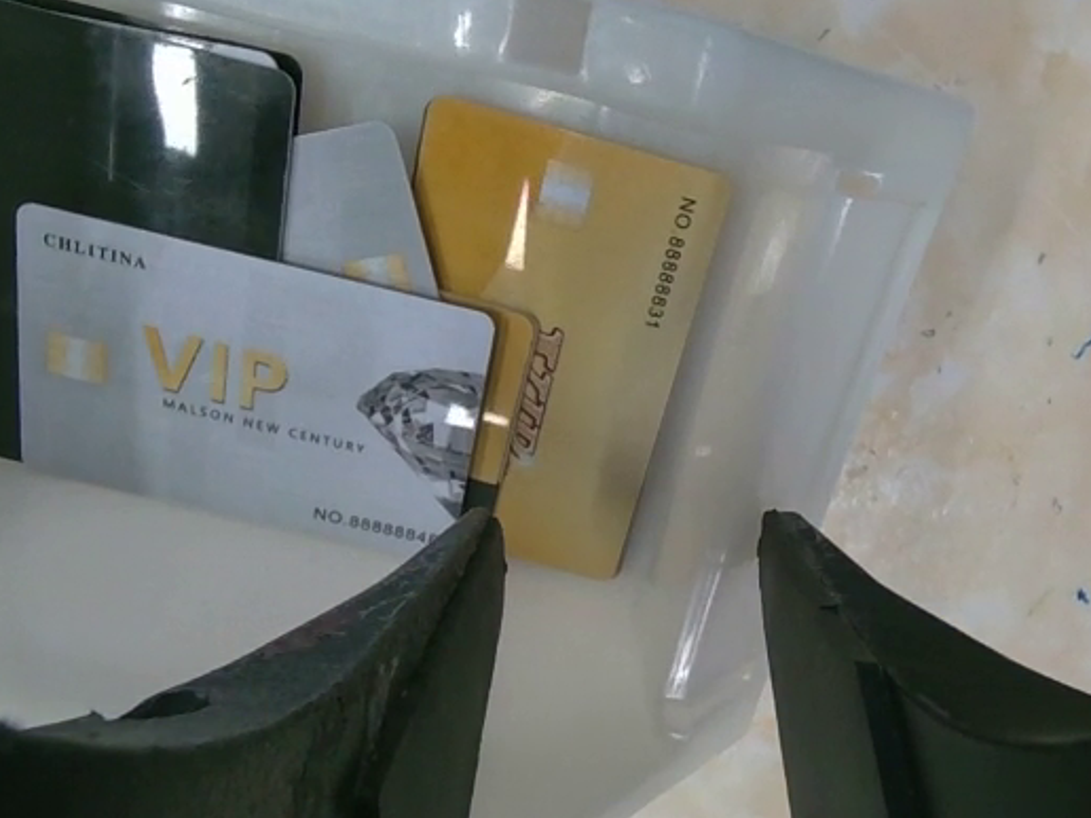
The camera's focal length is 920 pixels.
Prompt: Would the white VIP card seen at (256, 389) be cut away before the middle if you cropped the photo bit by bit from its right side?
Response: no

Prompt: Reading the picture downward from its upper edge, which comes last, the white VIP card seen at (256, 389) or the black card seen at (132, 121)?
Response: the white VIP card

